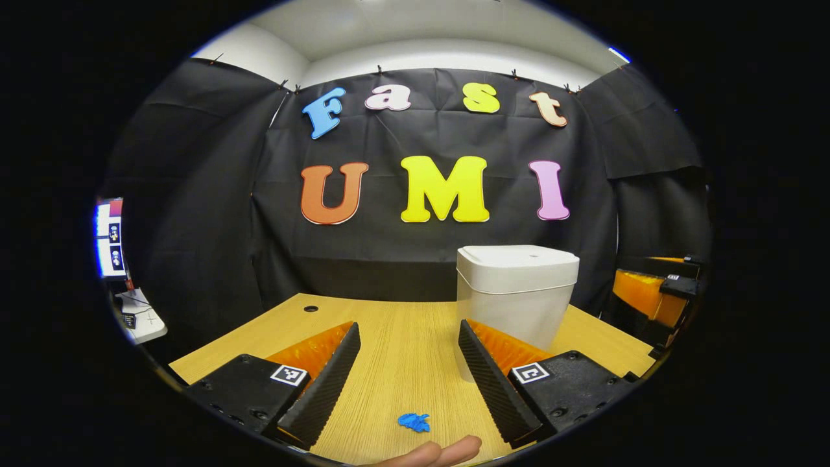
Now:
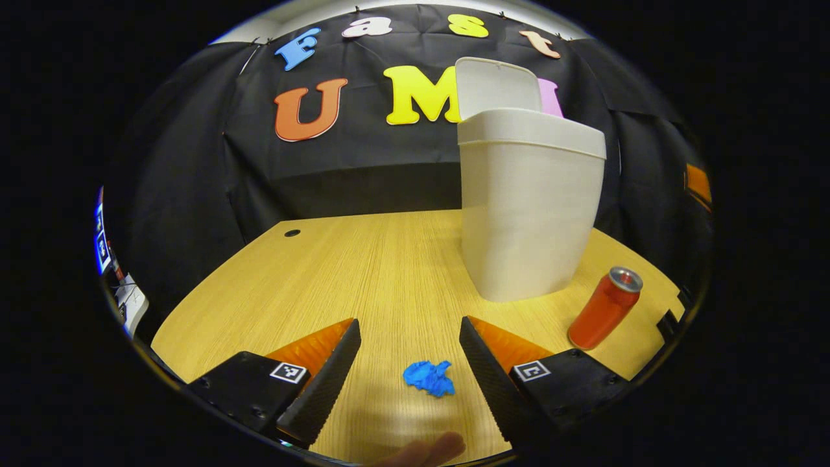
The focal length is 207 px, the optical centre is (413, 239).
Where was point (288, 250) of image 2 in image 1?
[305, 323]
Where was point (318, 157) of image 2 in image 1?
[339, 243]
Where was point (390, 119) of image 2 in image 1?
[404, 216]
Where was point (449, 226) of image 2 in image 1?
[447, 322]
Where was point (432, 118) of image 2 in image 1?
[441, 217]
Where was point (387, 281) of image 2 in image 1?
[391, 366]
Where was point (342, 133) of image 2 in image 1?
[361, 224]
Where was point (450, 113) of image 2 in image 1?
[458, 212]
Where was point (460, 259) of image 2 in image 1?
[452, 350]
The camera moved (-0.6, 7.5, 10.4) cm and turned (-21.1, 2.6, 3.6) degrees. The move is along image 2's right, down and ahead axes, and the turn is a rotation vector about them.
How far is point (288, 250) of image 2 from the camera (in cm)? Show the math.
In image 1: (305, 323)
Lens distortion: too large to triangulate
Depth by eye ≈ 43.5 cm
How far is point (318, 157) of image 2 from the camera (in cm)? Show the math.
In image 1: (339, 243)
Lens distortion: too large to triangulate
Depth by eye ≈ 57.3 cm
